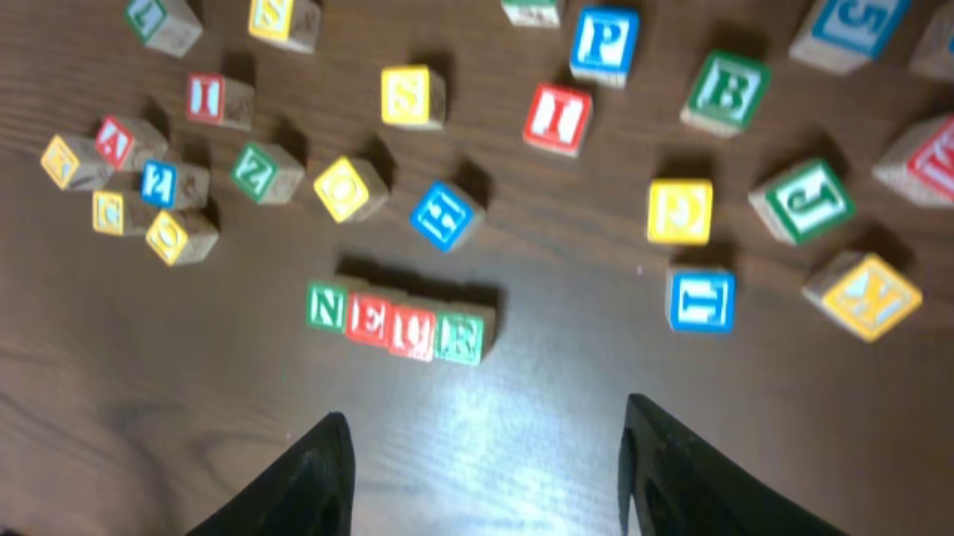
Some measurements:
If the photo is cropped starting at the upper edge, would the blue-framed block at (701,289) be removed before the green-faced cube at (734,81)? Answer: no
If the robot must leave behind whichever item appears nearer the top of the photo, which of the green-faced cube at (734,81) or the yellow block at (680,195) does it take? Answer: the yellow block
